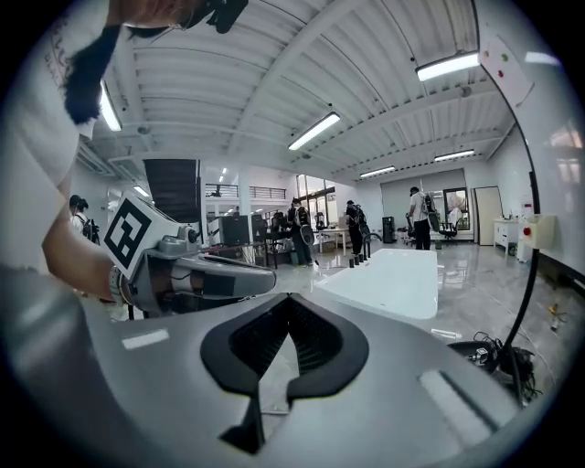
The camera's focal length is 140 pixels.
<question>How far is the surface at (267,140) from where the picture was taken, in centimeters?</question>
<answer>236.0 cm</answer>
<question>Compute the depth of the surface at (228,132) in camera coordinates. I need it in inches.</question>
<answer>83.2 in</answer>
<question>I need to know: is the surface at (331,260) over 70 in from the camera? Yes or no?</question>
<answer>yes</answer>
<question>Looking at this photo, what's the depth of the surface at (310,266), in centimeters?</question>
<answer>306.0 cm</answer>
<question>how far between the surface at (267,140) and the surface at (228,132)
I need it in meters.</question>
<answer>0.743 m</answer>
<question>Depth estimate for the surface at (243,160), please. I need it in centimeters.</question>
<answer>289.0 cm</answer>
